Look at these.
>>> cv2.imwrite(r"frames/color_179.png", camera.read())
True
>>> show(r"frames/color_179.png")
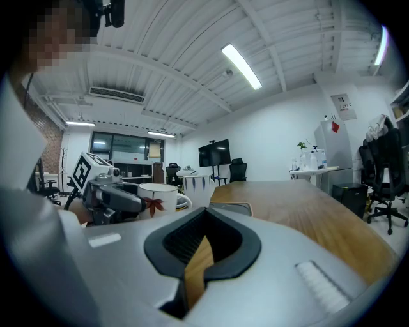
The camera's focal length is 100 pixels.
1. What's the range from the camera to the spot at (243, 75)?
Close to 1.73 metres.
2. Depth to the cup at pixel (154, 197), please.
0.14 metres, roughly.
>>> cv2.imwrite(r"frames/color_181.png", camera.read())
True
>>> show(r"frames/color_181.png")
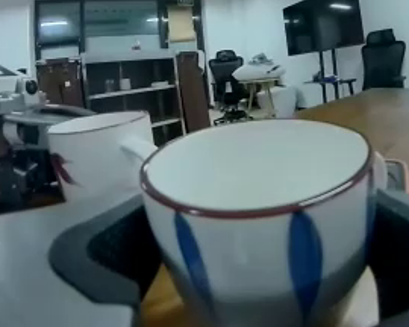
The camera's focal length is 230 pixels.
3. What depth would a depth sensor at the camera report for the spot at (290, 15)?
I'd estimate 2.46 metres.
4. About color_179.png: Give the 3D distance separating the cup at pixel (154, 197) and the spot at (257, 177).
They're about 2.65 metres apart.
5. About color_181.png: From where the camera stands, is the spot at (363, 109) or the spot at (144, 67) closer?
The closer one is the spot at (363, 109).
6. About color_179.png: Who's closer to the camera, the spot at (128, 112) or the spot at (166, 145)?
That's the spot at (128, 112).
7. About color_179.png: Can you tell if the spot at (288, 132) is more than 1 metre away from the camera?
Yes.
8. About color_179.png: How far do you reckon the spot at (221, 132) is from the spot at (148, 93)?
That's roughly 2.57 metres.
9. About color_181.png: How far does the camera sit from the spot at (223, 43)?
Roughly 4.22 metres from the viewpoint.
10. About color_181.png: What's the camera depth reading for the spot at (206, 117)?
The spot at (206, 117) sits about 2.20 metres away.
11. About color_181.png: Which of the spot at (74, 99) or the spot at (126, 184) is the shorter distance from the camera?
The spot at (126, 184), I think.
